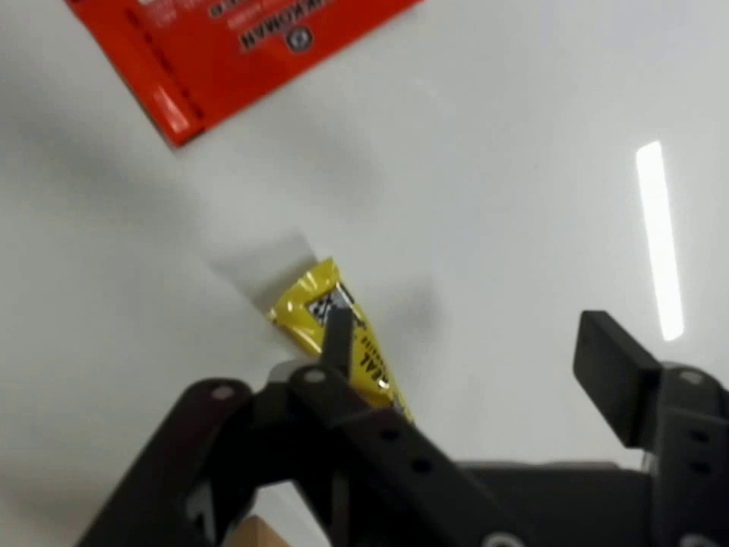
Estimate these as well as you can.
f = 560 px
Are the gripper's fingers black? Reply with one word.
Yes
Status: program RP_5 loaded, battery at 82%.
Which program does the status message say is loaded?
The loaded program is RP_5.
In terms of depth, which comes first from the camera: point (617, 337) or the yellow packet seen at (370, 360)?
Point (617, 337).
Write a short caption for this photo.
Black gripper over condiment packets
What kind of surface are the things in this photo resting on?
They are resting on a smooth, shiny white surface.
